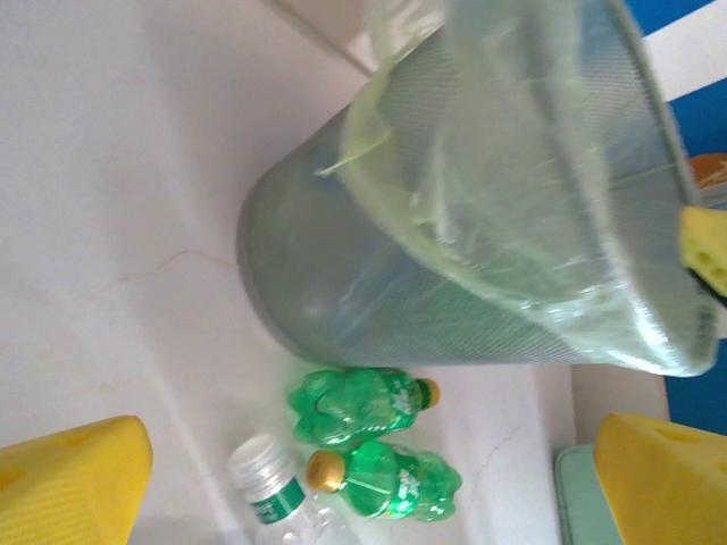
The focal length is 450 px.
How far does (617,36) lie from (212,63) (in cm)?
33.4

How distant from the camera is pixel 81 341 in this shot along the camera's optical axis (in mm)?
285

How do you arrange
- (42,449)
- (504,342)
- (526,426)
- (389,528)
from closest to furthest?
(42,449)
(504,342)
(389,528)
(526,426)

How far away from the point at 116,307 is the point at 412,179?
0.222 meters

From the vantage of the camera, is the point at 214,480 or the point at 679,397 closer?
the point at 214,480

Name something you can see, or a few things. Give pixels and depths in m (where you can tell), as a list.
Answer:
- thin pale green film liner (534, 204)
- table (102, 170): 0.318 m
- bin (329, 284): 0.302 m

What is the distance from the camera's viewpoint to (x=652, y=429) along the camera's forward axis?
0.080 metres

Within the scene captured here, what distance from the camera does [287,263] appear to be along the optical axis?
32.7 centimetres

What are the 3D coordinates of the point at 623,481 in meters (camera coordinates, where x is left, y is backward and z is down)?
(-0.050, -0.085, 0.040)

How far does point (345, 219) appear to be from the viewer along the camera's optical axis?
0.901 feet

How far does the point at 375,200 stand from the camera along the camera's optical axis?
0.776 ft

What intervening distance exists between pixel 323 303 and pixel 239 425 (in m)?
0.122

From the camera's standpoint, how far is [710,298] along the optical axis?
0.299 m

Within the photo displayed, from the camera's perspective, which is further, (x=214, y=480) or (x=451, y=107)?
(x=214, y=480)

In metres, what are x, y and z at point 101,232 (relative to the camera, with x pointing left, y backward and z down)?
(0.183, -0.309, -0.028)

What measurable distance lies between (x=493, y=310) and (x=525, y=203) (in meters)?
0.078

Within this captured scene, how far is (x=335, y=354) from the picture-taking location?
363 mm

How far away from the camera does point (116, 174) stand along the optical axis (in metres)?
0.324
